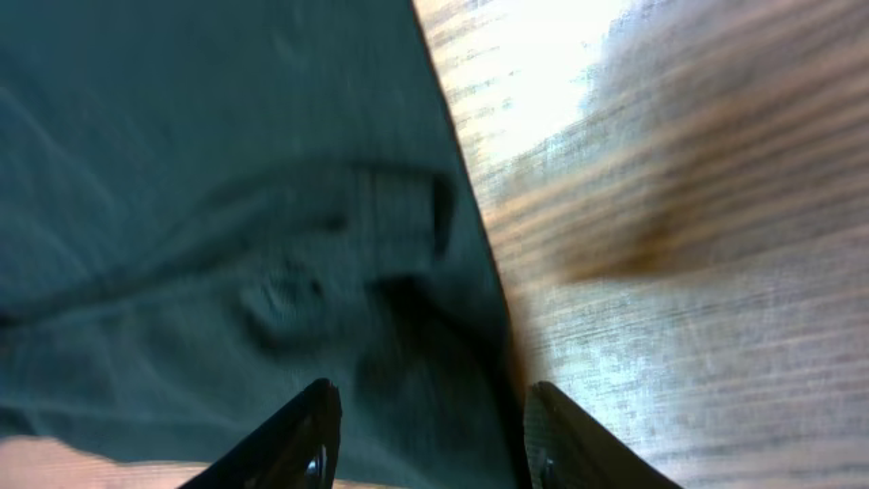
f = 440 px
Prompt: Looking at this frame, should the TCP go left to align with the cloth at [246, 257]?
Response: Yes.

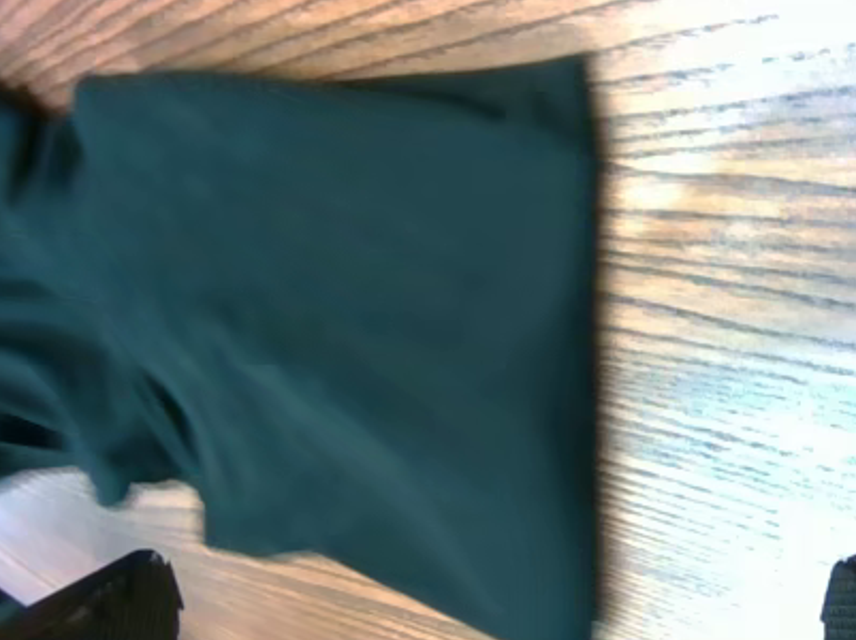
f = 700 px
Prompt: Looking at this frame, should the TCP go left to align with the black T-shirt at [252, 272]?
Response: Yes.

